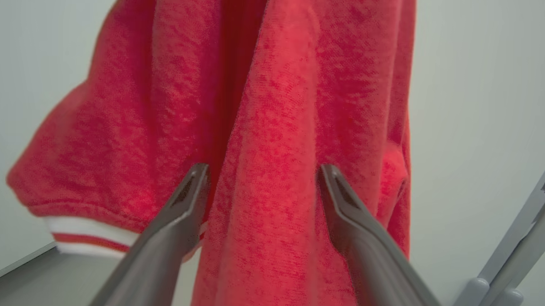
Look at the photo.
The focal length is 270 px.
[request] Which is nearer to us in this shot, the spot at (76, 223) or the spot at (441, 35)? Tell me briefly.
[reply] The spot at (76, 223), I think.
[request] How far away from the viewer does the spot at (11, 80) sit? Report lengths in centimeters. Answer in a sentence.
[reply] It's roughly 44.4 cm from the lens.
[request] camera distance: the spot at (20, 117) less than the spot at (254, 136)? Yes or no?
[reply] No.
